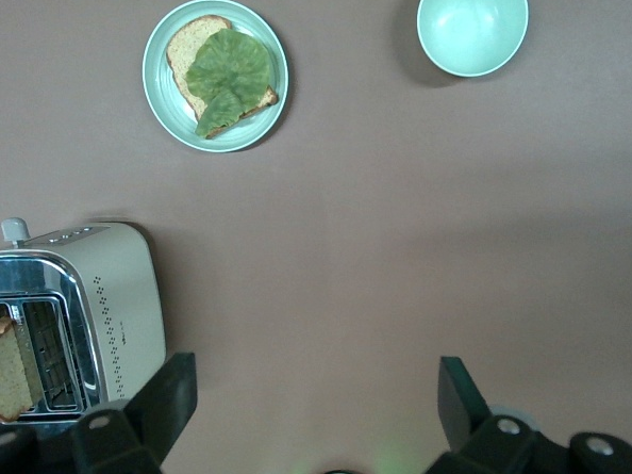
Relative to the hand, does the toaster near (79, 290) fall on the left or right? left
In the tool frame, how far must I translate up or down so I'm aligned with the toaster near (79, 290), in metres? 0.040 metres down
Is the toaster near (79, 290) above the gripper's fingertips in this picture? yes
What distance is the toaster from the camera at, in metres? about 0.463 metres
